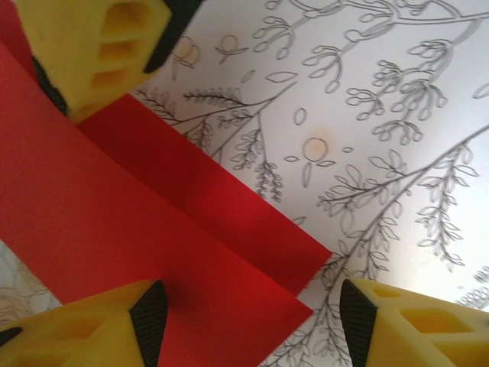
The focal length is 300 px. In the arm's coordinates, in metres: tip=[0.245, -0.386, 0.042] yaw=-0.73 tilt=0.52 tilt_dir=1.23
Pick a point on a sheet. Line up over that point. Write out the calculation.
Sheet: at (153, 229)
Going straight down, the gripper lands at: (256, 286)
Error right in the image: about -0.039 m
Error up in the image: about 0.019 m
Image right, in the arm's axes = (cos(yaw), sin(yaw)) = (cos(-0.73), sin(-0.73)) = (0.745, -0.667)
Image up, in the arm's axes = (-sin(yaw), cos(yaw)) = (0.667, 0.745)
Move = error right * image right + error up * image up = -0.039 * (0.745, -0.667) + 0.019 * (0.667, 0.745) = (-0.016, 0.040) m
New position = tip + move = (0.245, -0.386) + (-0.016, 0.040) = (0.229, -0.346) m
Length of the move = sqrt((-0.016)^2 + 0.040^2) = 0.043 m
Lined up before moving (within 0.02 m)? 0.043 >= 0.02, so no
